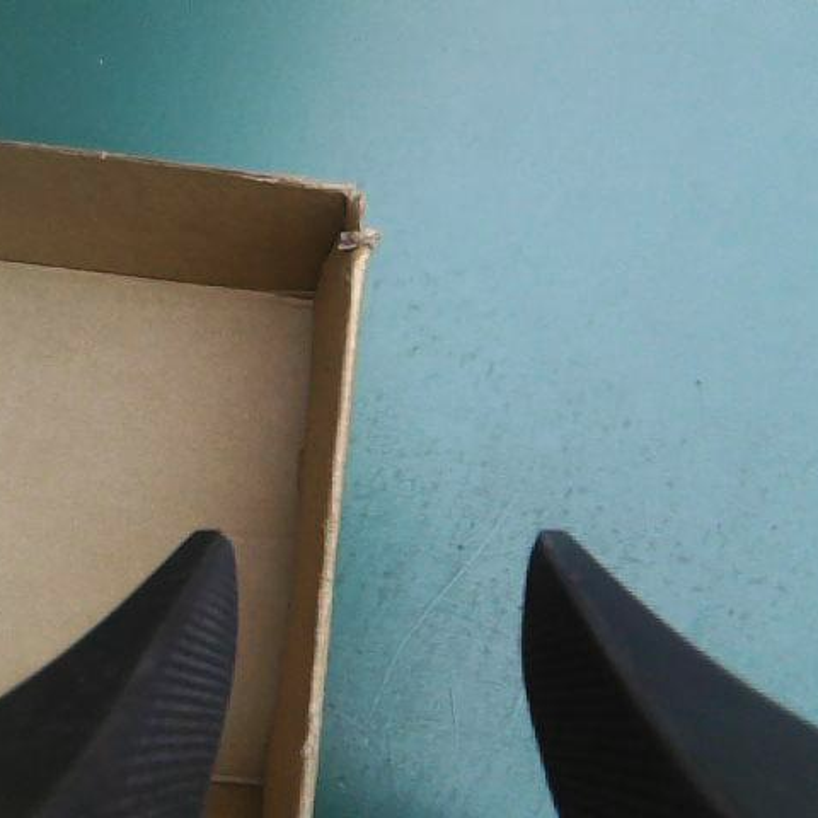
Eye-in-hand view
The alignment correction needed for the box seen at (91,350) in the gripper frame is 10.5 cm to the left and 3.1 cm down.
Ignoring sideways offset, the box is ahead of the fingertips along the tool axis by 19.3 cm.
